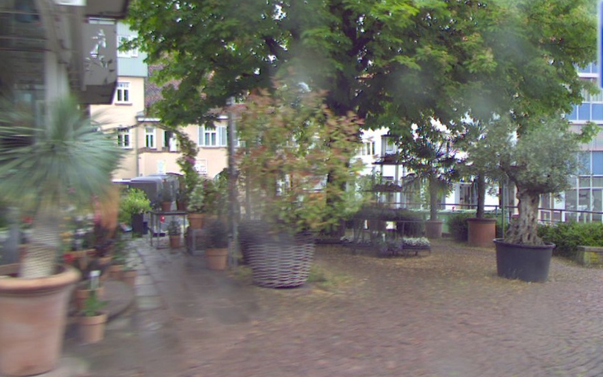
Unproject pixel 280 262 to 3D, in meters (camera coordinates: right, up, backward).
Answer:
(-0.24, -0.81, -7.61)

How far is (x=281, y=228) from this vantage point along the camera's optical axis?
25.8 ft

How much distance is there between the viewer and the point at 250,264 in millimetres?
7786

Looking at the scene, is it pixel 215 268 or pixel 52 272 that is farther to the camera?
pixel 215 268

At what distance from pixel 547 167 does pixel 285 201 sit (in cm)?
469

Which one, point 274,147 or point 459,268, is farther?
point 459,268

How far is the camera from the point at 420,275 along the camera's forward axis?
9.19m

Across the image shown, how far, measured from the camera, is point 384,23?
10561 millimetres

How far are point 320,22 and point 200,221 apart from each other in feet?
12.2

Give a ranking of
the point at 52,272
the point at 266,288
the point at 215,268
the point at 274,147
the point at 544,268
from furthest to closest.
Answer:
the point at 544,268, the point at 215,268, the point at 274,147, the point at 266,288, the point at 52,272

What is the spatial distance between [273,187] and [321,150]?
827 mm

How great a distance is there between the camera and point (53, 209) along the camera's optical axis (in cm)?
469

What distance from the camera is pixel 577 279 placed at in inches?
394

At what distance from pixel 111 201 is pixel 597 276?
8.05m

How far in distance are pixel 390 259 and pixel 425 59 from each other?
10.8ft

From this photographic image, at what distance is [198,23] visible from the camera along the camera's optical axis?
13409mm

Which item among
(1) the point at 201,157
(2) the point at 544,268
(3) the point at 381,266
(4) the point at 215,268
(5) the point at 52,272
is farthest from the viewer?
(1) the point at 201,157

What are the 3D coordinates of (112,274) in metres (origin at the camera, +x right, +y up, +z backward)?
(-2.17, -0.94, -7.80)

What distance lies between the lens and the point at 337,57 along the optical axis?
12946 mm

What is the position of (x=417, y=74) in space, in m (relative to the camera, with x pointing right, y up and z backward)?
(2.19, 2.06, -12.53)

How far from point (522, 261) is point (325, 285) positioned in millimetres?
3980

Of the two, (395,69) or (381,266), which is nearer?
(381,266)

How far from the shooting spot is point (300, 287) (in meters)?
7.71
